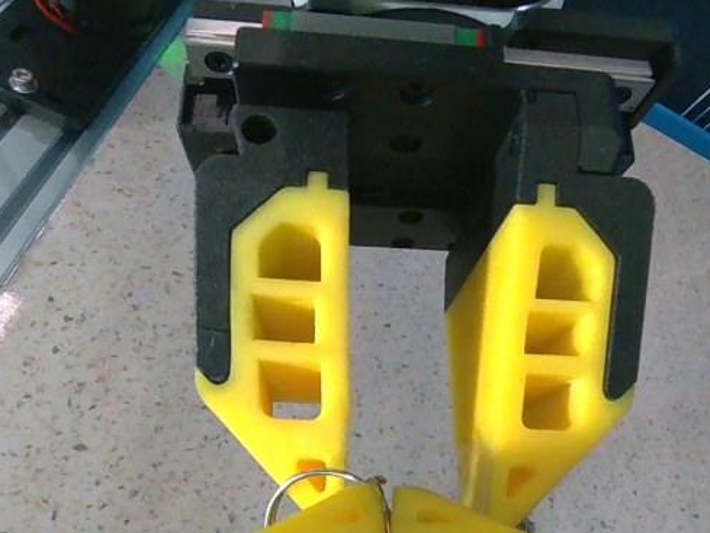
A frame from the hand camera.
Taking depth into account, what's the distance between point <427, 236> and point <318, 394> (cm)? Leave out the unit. 6.2
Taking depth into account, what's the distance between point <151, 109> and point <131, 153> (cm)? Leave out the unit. 3.9
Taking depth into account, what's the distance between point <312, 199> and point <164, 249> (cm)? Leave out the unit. 23.5
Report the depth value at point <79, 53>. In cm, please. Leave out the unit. 34.8
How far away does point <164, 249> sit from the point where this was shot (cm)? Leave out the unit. 31.5
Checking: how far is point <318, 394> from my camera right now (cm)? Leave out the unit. 10.4
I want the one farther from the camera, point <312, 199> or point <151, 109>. point <151, 109>
